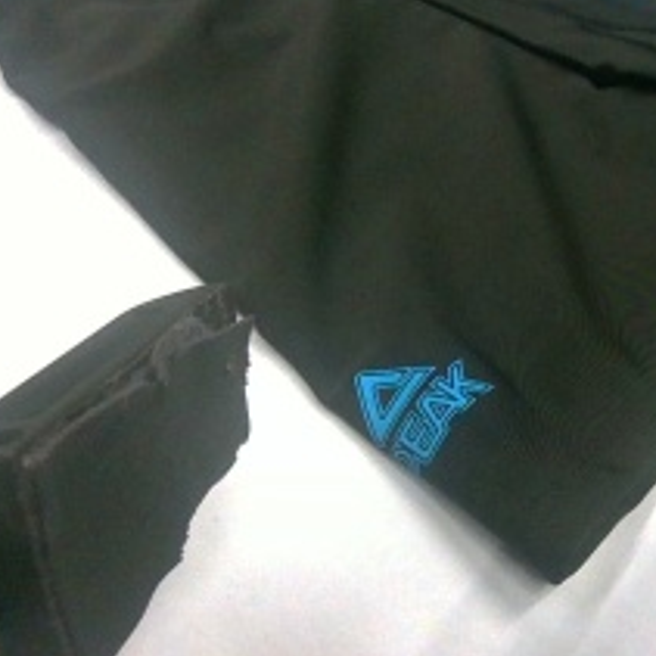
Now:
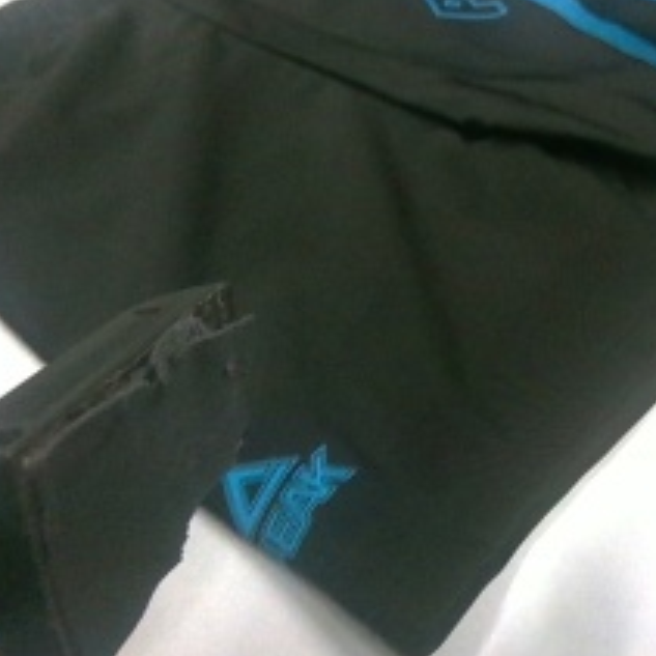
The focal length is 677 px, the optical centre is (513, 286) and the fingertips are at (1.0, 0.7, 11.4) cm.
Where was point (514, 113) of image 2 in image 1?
[648, 62]
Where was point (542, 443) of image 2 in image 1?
out of view
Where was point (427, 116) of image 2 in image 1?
[557, 61]
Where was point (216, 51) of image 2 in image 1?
out of view
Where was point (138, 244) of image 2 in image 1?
[272, 158]
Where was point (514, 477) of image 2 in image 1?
[655, 411]
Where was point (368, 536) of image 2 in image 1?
[505, 453]
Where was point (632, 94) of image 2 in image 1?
out of view
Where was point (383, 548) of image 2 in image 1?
[522, 465]
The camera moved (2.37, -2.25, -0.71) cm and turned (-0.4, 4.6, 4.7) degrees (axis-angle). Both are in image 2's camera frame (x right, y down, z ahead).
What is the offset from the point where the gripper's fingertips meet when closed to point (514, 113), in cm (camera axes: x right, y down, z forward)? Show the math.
Same point in image 1: (648, 62)
Lens distortion: small
Corrected for the turn = (648, 62) rotated by (0.4, -4.6, -4.7) degrees = (574, 51)
Parallax in y = 51 - 113 = -62 px
Pixels from centre = 51 - 286 = -235 px
Depth = (focal length × move down - pixels from centre × move ahead) / parallax = (677 × (-2.25) - (-235) × (-0.71)) / (-62) = (-1523.25 - 166.85) / (-62) = -1690.1 / (-62) = 27.3 cm
Right of the camera = (x - centre x) × depth / focal length = (514 - 513) × 27.3 / 677 = 0.0 cm
Down from the camera = (y - centre y) × depth / focal length = (113 - 286) × 27.3 / 677 = -7.0 cm
From the fingertips = (right, down, depth) - fingertips = (0.0, -7.0, 27.3) - (1.0, 0.7, 11.4) = (-1.0, -7.7, 15.9) cm
Would the fingertips close on that exact spot? no
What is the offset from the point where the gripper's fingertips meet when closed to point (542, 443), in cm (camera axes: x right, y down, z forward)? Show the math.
Same point in image 1: out of view, so can't triangulate
Depth by eye ≈ 18.9 cm
Right of the camera = (x - centre x) × depth / focal length = (542 - 513) × 18.9 / 677 = 0.8 cm
Down from the camera = (y - centre y) × depth / focal length = (443 - 286) × 18.9 / 677 = 4.4 cm
From the fingertips = (right, down, depth) - fingertips = (0.8, 4.4, 18.9) - (1.0, 0.7, 11.4) = (-0.2, 3.7, 7.5) cm
Would the fingertips close on that exact spot? no
